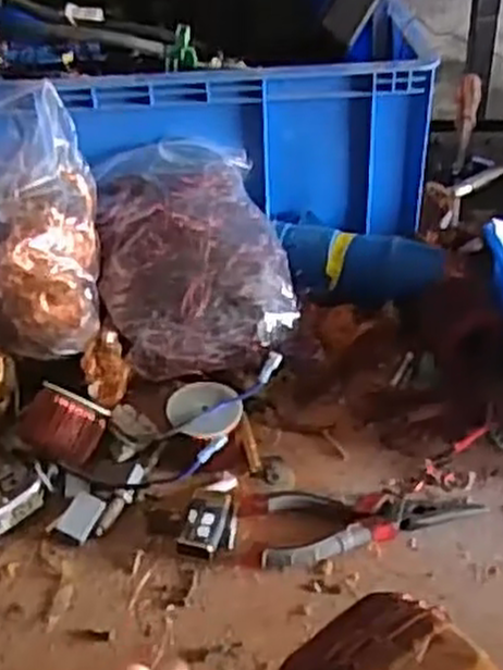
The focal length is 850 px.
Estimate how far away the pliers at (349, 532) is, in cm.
55.7
